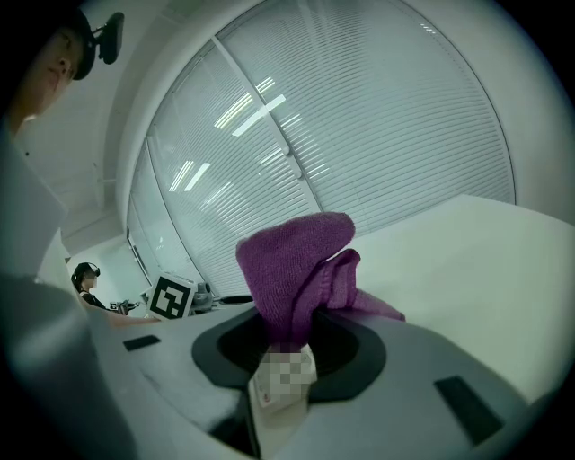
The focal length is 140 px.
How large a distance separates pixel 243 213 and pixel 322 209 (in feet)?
1.32

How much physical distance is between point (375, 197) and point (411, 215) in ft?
0.58

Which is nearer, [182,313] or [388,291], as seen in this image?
[182,313]

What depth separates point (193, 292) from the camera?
0.517 ft

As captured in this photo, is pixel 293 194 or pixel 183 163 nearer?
pixel 293 194

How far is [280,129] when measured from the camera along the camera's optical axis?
484mm

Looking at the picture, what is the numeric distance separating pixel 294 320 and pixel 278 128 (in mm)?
621

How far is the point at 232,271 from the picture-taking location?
876mm

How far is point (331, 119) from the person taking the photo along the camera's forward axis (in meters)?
0.43

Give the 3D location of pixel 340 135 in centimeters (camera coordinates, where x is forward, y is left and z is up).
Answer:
(43.8, -19.9, 36.9)

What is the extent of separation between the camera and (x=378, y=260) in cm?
32.9

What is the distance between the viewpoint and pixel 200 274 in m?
1.03

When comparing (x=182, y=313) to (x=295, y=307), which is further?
(x=182, y=313)

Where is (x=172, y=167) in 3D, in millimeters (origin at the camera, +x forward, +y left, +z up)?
(788, 884, 485)

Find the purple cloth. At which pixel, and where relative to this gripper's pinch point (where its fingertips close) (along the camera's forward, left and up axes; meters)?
(296, 260), offset (-0.031, -0.012, 0.036)

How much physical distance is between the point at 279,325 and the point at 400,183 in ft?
1.98

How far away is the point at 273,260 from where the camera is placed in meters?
0.08

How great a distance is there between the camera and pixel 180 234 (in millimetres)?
967
